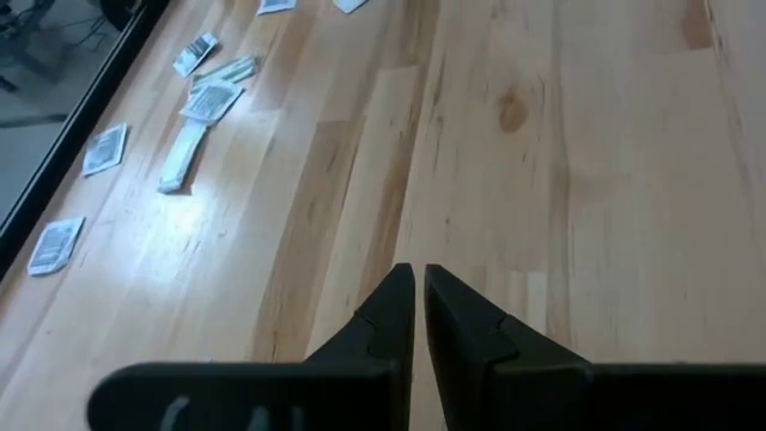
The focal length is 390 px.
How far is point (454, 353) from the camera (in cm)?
7.5
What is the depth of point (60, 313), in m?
0.326
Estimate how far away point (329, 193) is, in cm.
28.1
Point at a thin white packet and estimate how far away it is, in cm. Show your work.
Position in the image: (56, 240)
Opposite edges: (43, 275), (65, 220)
Size in the image = √((65 − 43)² + (275 − 220)²) = 59 px
True size ≈ 5.6 cm
Depth = focal length × true size ÷ size in the image = 390 × 5.6 ÷ 59 = 37.0 cm
